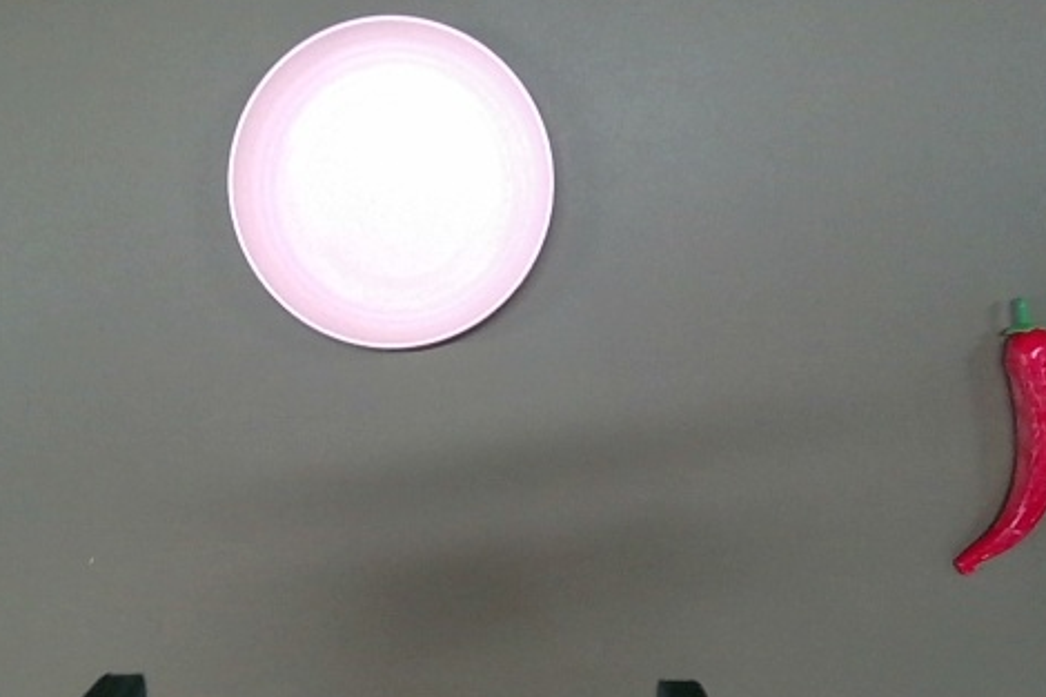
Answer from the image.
the pink plate range from camera (millimetres) ... 532
depth reading for the chili (millimetres) ... 529
the pink plate seen at [395, 185] to the chili seen at [1027, 448] dist (millimetres) ... 423
breadth of the pink plate (millimetres) ... 199
